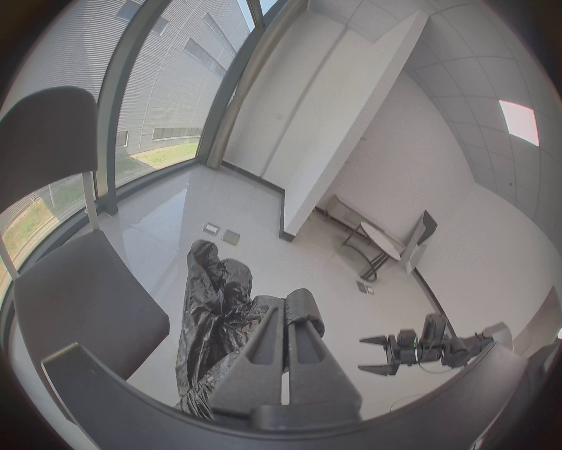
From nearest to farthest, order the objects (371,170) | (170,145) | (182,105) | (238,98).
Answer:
1. (182,105)
2. (170,145)
3. (238,98)
4. (371,170)

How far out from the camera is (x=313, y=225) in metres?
2.12

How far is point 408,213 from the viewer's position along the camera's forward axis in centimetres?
250.7

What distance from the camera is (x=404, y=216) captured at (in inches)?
100.17

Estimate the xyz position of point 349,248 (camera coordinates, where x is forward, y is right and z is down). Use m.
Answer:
(2.113, 1.013, 0.335)

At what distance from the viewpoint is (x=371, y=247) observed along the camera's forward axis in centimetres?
263.0

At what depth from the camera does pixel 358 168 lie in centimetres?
218.0

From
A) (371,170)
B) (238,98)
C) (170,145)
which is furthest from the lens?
(371,170)

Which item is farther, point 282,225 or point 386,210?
point 386,210

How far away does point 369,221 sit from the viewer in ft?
7.95

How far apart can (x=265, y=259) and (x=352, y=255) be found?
1400 mm

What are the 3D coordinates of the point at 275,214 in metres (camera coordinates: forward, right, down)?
(1.816, -0.067, -0.136)

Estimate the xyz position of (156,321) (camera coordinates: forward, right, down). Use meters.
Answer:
(0.220, -0.253, 0.194)

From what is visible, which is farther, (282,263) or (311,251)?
(311,251)

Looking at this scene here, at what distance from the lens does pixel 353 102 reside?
1.04 meters

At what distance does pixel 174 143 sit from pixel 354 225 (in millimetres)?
2798

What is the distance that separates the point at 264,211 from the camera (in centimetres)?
173.9

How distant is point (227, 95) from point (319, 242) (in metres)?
2.18

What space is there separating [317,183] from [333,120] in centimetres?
88.6

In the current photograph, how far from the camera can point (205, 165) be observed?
6.372 ft

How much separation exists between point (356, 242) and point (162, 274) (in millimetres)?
2586

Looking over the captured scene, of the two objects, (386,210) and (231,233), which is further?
(386,210)

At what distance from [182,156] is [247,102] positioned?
3.906ft
